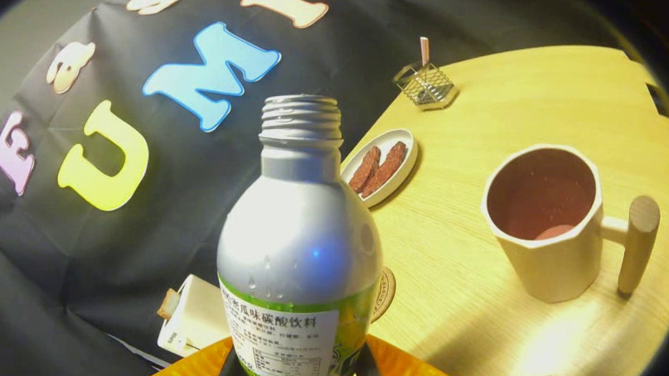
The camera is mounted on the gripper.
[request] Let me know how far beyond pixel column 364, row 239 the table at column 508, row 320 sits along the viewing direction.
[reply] 91mm
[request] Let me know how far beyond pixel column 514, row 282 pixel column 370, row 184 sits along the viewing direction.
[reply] 320mm
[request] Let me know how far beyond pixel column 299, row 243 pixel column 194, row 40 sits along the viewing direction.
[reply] 544mm
